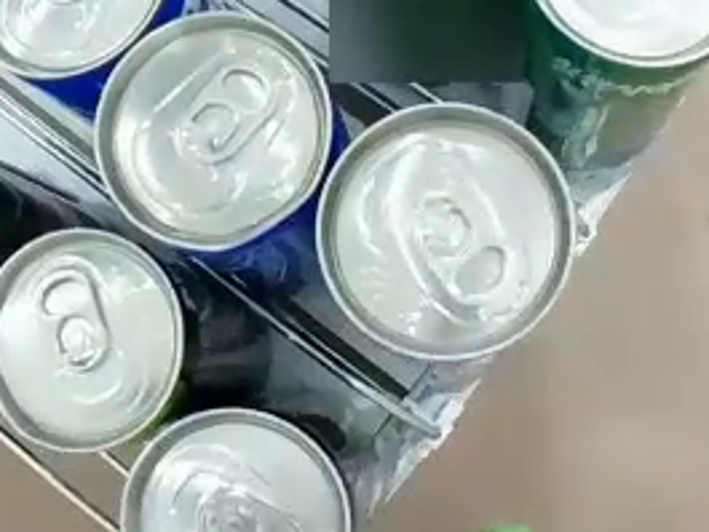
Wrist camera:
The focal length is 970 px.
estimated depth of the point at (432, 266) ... 19.0 centimetres.
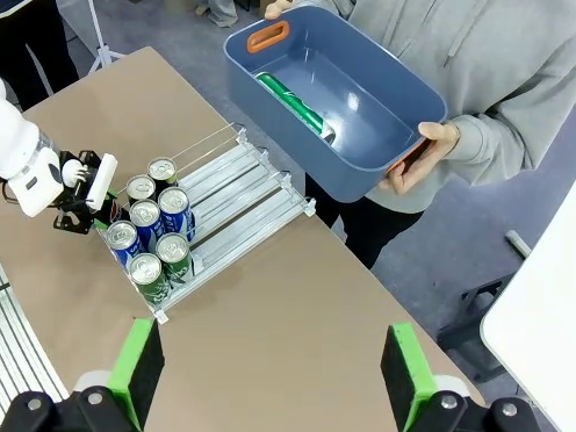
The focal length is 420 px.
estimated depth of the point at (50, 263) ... 73.6 centimetres.
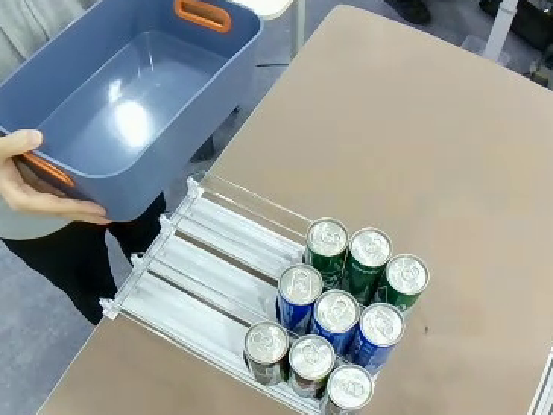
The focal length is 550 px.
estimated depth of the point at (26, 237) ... 84.2 centimetres.
